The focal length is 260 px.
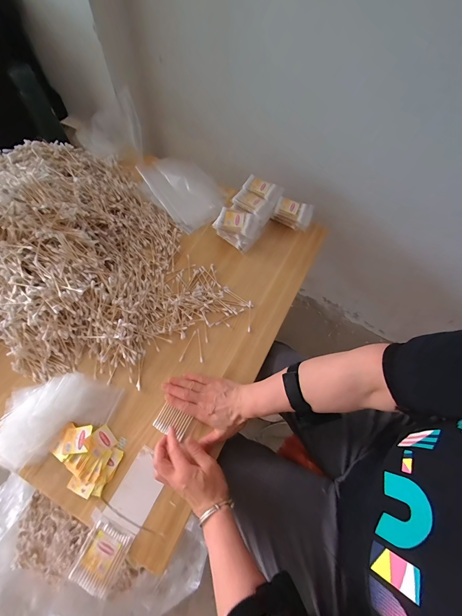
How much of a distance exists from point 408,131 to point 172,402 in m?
0.494

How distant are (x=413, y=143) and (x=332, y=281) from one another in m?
0.570

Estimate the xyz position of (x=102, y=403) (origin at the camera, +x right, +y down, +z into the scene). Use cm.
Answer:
(-22.3, 16.7, 46.0)

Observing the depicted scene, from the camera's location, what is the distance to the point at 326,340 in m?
0.939

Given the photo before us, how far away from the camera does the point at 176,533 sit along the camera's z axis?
394 millimetres

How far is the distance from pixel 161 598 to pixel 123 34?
136.2 cm

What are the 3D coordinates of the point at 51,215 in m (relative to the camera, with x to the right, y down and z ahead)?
(-0.336, -0.172, 0.494)

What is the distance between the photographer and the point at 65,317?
1.568 feet

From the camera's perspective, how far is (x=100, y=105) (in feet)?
2.337

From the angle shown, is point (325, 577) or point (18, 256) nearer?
point (325, 577)

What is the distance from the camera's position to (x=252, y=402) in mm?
425

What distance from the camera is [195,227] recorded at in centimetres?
62.7

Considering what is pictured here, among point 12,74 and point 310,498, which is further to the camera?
point 12,74

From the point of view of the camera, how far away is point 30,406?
0.427m

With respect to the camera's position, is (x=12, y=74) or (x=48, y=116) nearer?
(x=12, y=74)

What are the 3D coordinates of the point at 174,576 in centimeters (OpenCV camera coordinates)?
(-14.3, 67.3, 66.3)

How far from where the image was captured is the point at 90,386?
46.3cm

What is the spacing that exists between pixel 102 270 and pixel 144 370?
211 mm

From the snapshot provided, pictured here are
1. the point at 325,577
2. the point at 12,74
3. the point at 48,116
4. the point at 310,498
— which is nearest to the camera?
the point at 325,577

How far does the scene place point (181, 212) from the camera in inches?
24.21

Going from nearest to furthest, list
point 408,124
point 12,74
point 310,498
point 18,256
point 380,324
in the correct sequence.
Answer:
point 408,124 → point 310,498 → point 18,256 → point 12,74 → point 380,324

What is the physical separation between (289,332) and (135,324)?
0.598 m

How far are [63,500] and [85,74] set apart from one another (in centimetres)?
92.6
